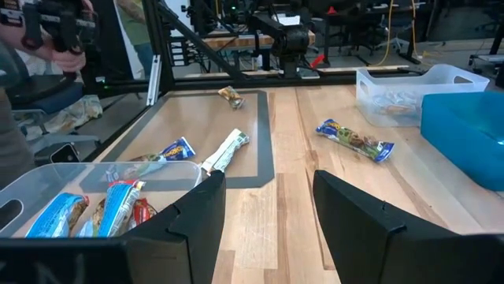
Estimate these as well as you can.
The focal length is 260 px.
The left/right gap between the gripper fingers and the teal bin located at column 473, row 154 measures 282 mm to the right.
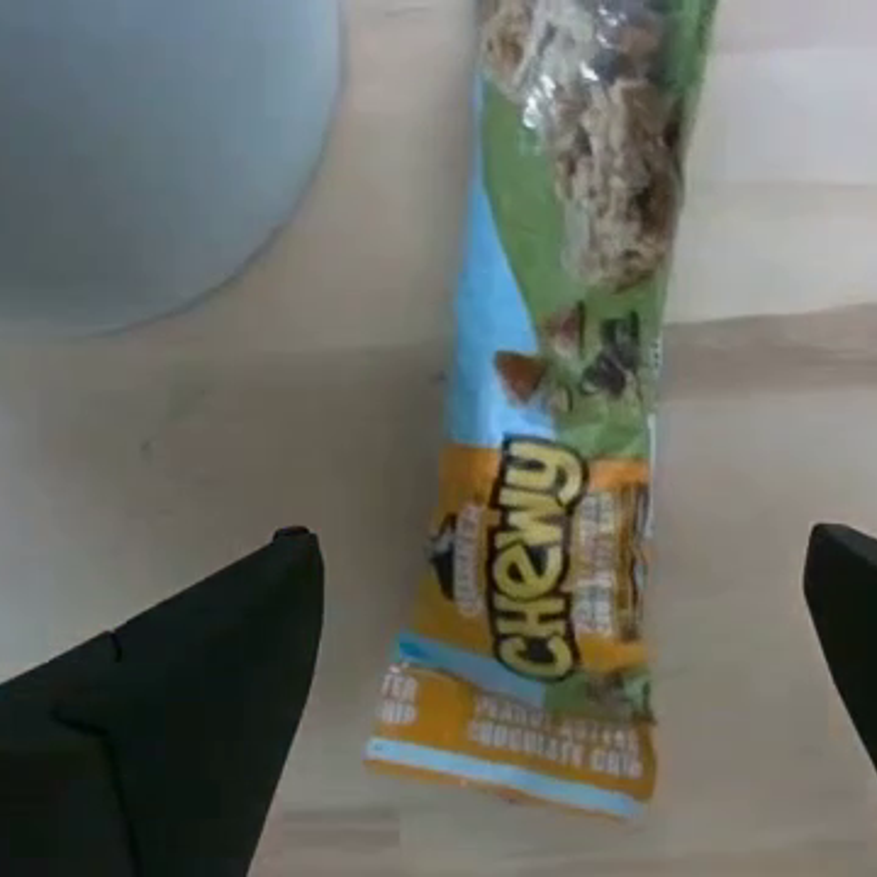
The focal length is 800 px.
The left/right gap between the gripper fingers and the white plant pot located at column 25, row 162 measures 56 mm to the left.
